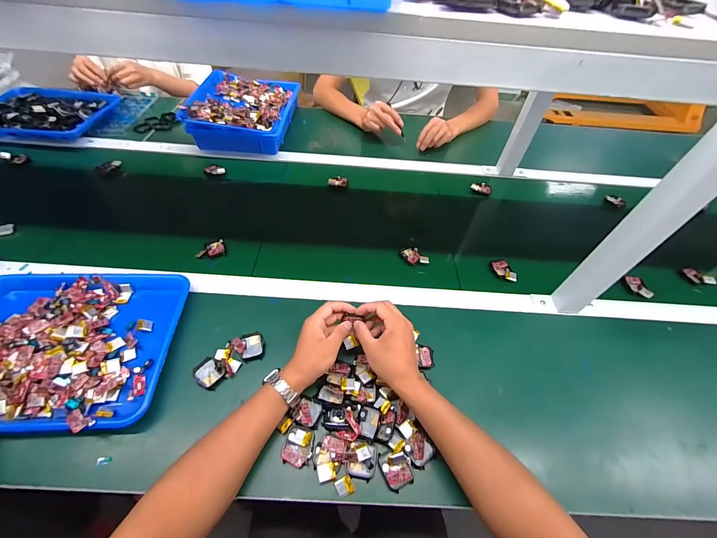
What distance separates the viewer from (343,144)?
3.100 ft

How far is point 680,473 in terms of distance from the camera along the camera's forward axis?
0.43 metres

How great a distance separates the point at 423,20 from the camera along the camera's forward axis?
11.29 inches

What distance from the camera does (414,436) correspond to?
0.43 m

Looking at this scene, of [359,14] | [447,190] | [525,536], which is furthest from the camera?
[447,190]

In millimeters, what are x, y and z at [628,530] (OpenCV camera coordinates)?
(873, 842, 1004)

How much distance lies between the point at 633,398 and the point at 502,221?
1.763ft

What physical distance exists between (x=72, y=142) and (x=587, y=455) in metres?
1.25

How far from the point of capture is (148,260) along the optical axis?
0.89m

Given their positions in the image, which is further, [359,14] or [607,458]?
[607,458]

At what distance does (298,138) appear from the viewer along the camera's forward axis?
35.44 inches

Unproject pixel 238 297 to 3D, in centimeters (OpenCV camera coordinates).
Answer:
(-21.7, 5.2, 56.6)

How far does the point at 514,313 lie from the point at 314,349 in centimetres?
37.1

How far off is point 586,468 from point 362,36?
1.985ft

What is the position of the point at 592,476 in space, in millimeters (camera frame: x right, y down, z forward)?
(321, 284, 427)

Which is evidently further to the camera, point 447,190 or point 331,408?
point 447,190

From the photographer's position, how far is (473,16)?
295mm

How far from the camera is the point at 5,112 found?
2.635 ft

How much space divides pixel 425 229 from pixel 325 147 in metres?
0.59

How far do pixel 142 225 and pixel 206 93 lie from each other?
1.296 feet

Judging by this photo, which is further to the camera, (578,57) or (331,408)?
(331,408)

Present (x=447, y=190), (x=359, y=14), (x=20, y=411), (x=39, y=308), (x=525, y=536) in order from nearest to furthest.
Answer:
(x=359, y=14) < (x=525, y=536) < (x=20, y=411) < (x=39, y=308) < (x=447, y=190)

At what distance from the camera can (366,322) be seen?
19.37 inches
